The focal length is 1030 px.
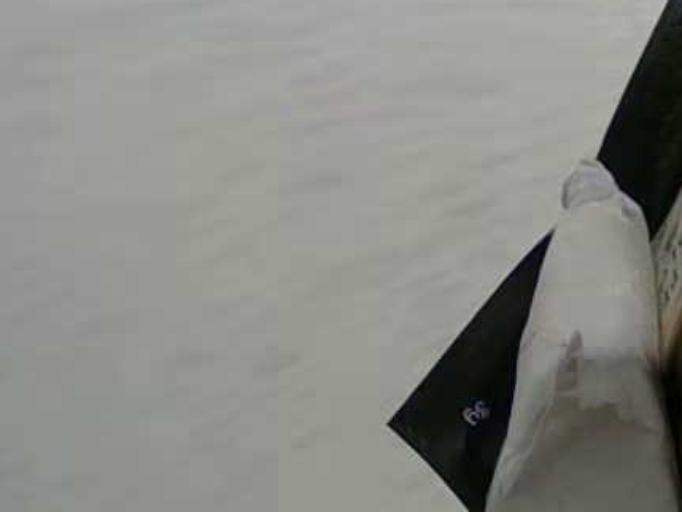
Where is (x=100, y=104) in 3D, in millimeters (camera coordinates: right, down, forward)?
(-45, -29, 216)

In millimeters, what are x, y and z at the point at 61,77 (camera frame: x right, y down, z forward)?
(-52, -34, 219)

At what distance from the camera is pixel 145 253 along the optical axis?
21.5 cm

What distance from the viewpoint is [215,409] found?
211mm

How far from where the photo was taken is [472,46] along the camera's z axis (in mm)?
193

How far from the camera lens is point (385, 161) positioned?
19.9cm

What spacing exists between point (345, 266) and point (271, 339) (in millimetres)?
21

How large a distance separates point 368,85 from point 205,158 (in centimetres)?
3.5

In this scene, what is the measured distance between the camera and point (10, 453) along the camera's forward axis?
226 millimetres

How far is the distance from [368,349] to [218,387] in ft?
0.10

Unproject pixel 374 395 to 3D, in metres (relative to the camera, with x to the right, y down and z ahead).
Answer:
(0.007, 0.027, 0.201)

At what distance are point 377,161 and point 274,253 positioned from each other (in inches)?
1.07

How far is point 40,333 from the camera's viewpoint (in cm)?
22.2

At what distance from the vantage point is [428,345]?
0.20 m

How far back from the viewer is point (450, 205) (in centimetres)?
19.5

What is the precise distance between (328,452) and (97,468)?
48 mm

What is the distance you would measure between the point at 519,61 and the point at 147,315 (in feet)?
0.29

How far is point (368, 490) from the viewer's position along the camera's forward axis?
20.2 centimetres
